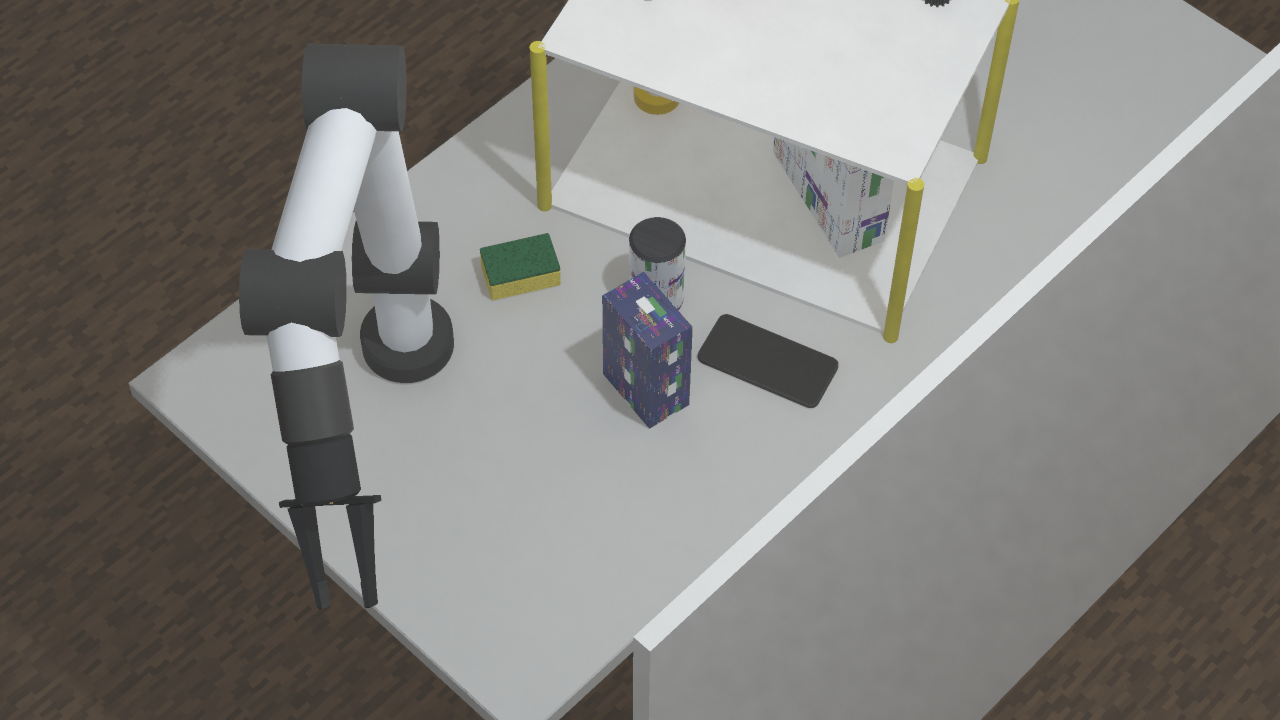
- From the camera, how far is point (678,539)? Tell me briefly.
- Maybe 8.6 feet.
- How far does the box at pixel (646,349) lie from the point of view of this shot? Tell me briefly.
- Around 8.5 feet.
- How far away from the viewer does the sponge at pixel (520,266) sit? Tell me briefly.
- 9.2 feet, roughly.
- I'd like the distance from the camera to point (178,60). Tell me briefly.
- Approximately 12.8 feet.
